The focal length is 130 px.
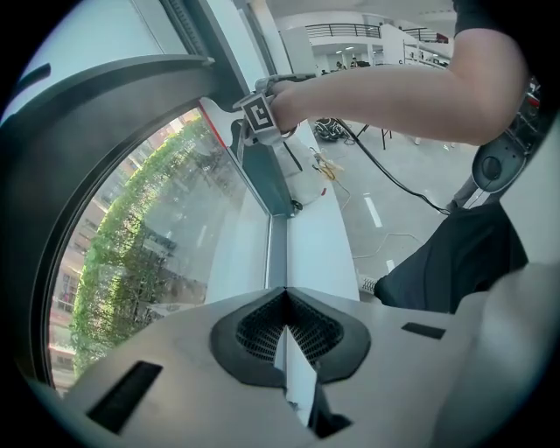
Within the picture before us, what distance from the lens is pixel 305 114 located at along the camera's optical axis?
0.492ft

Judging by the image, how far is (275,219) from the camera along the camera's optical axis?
696 mm

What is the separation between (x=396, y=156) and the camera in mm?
1239

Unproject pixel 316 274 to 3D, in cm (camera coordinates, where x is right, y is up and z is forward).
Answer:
(14.5, -21.8, 53.7)

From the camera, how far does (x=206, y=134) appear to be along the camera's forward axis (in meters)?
0.316

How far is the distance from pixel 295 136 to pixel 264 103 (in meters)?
0.500

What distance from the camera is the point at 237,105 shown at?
8.59 inches

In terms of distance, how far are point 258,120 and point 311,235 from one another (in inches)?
21.61

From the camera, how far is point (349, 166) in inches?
52.73

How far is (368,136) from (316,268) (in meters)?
2.127

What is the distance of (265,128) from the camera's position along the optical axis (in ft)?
0.551

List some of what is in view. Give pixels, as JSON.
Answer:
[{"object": "glass", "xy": [174, 219]}, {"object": "squeegee", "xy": [237, 134]}]

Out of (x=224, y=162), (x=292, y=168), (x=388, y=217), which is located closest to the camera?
(x=224, y=162)

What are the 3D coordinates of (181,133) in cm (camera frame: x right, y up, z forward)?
(-24.7, 22.1, 24.0)

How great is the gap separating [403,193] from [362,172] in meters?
0.474

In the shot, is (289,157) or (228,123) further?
(289,157)

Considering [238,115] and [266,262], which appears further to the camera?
[266,262]

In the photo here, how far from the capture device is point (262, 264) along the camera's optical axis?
582mm
